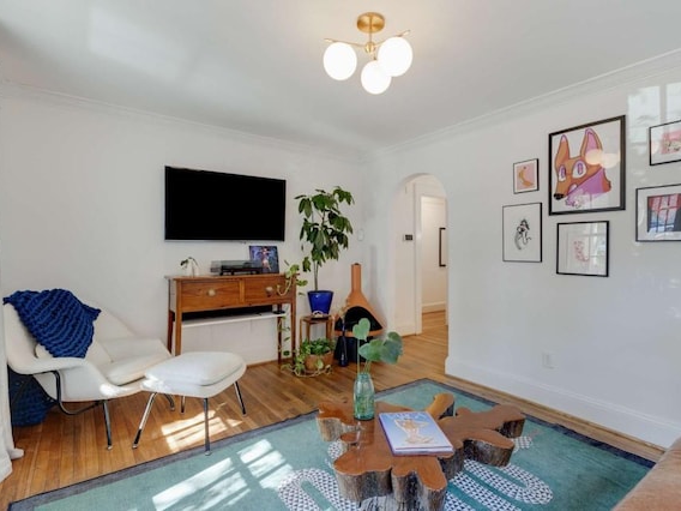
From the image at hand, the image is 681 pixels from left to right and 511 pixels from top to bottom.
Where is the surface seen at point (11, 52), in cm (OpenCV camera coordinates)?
(-195, -121, 236)

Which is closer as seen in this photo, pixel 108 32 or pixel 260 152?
pixel 108 32

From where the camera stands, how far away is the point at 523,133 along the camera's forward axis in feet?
9.91

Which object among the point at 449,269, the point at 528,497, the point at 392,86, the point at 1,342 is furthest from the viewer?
the point at 449,269

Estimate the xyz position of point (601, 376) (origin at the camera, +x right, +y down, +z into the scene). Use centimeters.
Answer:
(181, 83, 256)

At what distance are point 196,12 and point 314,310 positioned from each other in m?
2.87

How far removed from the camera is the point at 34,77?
269 centimetres

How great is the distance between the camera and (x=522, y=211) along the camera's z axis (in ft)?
9.92

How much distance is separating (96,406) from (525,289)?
333cm

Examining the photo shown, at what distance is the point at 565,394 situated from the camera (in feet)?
9.01

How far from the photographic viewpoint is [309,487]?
191 centimetres

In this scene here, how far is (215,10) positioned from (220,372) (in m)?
1.97

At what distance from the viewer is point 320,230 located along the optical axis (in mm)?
3898

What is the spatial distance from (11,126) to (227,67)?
5.69ft

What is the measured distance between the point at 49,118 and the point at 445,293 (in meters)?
6.29

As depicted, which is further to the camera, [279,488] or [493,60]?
[493,60]

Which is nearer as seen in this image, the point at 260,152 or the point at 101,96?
the point at 101,96

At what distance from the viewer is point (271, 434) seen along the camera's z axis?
8.04 ft

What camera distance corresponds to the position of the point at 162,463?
2144 mm

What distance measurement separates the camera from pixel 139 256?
3.38 metres

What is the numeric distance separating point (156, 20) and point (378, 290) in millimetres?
3393

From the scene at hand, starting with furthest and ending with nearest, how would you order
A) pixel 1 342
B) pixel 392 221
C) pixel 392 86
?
pixel 392 221, pixel 392 86, pixel 1 342

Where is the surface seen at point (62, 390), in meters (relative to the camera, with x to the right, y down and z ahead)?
(-1.62, 0.79, 2.31)
